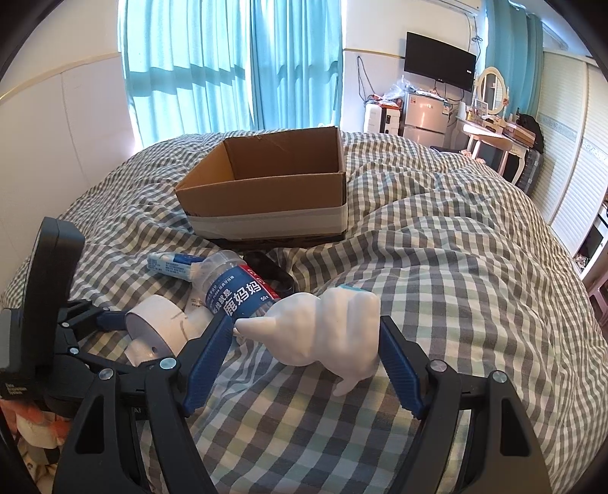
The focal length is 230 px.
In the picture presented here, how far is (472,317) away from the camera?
0.121 metres

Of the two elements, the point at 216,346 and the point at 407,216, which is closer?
the point at 216,346

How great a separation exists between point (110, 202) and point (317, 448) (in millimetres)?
659

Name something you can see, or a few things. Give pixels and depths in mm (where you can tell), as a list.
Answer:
- small fridge [423,113]: 1507 mm
- dressing table [494,136]
- checked quilt [436,266]: 190 mm

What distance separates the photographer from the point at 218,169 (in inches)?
14.77

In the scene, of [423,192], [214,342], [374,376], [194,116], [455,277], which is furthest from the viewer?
[194,116]

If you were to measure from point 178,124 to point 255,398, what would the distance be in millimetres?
1509

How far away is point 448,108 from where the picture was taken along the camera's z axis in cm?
141.1

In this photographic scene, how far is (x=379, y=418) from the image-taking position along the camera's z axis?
0.298 ft

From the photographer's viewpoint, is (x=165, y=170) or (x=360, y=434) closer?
(x=360, y=434)

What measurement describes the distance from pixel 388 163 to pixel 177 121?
4.163ft

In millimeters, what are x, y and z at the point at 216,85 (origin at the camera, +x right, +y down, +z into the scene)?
(-657, -1267, 1326)

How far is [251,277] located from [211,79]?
69.35 inches

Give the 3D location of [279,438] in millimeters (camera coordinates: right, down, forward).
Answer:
(-13, 95, 94)

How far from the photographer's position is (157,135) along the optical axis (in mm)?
1000

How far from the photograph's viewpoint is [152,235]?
0.282 m

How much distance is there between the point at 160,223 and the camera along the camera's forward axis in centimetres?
31.6

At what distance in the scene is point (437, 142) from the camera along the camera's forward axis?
1.645m
